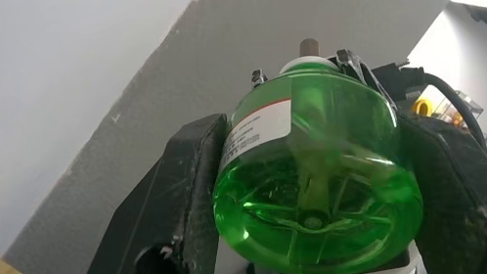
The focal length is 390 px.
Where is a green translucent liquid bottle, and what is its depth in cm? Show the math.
Pixel: (318, 200)
Endpoints: (214, 205), (397, 147)
Size in pixels = √((397 − 214)² + (205 − 147)²) = 192 px
True size ≈ 3.9 cm
Depth = focal length × true size / size in pixels = 390 × 3.9 / 192 = 7.9 cm
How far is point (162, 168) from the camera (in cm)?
7.2
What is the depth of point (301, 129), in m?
0.075
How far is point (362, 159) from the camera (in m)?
0.071
